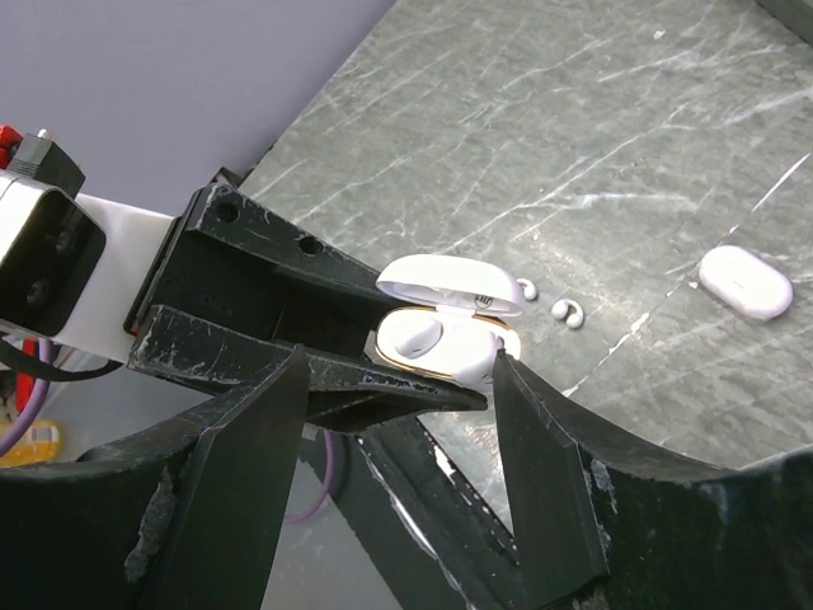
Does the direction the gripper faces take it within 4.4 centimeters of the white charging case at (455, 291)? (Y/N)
Y.

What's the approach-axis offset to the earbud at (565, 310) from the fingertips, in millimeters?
About 196 millimeters.

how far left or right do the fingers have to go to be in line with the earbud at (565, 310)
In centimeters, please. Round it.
14 centimeters right.

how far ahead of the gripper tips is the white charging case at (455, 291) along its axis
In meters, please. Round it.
About 0.03 meters.

